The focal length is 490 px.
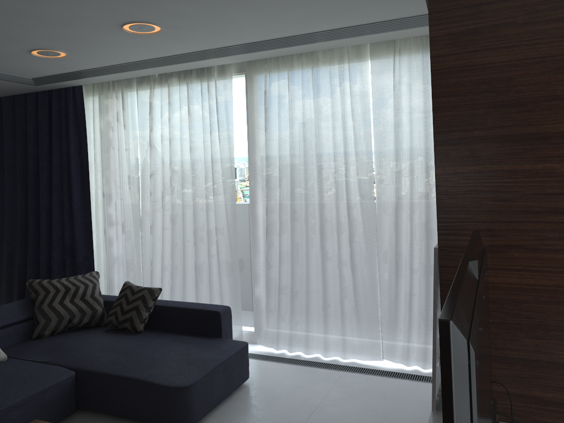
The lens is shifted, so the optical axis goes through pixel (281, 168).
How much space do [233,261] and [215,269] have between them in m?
0.23

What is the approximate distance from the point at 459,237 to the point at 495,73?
0.69 metres

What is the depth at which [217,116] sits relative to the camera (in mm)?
4491

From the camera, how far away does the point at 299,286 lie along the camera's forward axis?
4158 mm

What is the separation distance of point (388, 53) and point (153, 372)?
286 centimetres

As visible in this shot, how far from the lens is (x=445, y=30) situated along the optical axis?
2060 millimetres

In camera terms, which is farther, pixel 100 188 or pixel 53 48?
pixel 100 188

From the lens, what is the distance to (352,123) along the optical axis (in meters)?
3.93

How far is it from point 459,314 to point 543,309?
4.21 ft

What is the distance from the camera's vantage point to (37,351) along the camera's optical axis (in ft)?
11.7

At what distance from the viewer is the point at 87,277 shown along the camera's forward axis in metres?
4.24

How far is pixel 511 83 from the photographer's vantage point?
196cm

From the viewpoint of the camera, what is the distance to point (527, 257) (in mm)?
1935

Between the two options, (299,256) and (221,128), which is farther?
(221,128)

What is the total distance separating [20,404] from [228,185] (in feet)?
7.56

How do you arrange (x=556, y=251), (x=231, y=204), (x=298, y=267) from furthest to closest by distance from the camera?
(x=231, y=204)
(x=298, y=267)
(x=556, y=251)

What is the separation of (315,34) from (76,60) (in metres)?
2.02

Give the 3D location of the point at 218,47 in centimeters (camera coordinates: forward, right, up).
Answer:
(379, -49, 94)

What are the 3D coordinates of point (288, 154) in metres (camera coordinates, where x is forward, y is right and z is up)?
(4.24, 0.06, 0.12)

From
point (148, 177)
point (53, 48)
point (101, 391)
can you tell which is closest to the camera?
point (101, 391)

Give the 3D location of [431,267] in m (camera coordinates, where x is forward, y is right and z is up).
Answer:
(3.69, 1.13, -0.75)

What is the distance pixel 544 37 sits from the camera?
75.2 inches
